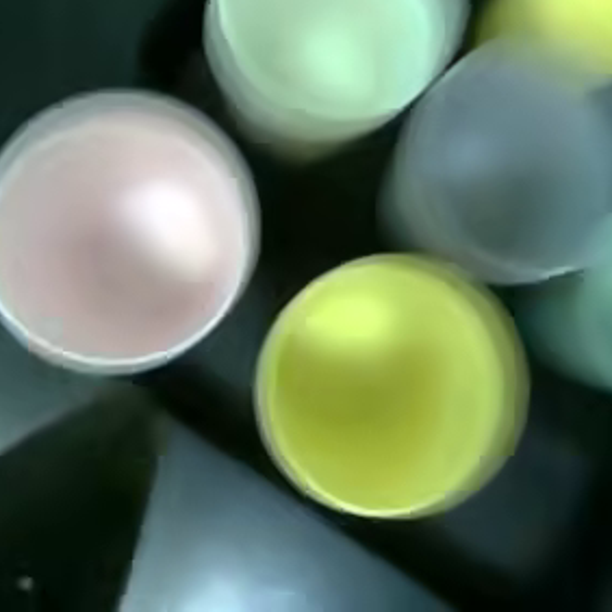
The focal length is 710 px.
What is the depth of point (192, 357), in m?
0.28
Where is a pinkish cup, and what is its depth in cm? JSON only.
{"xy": [116, 233], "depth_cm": 21.1}
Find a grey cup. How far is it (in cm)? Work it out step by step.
Position in the image: (502, 157)
Edge pixels: (479, 276), (560, 68)
Size in pixels = √((560 - 479)² + (276 - 68)²) = 223 px
True size ≈ 7.9 cm
Distance = focal length · true size / size in pixels = 710 · 7.9 / 223 = 25.2 cm
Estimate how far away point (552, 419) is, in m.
0.31
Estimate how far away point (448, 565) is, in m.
0.29
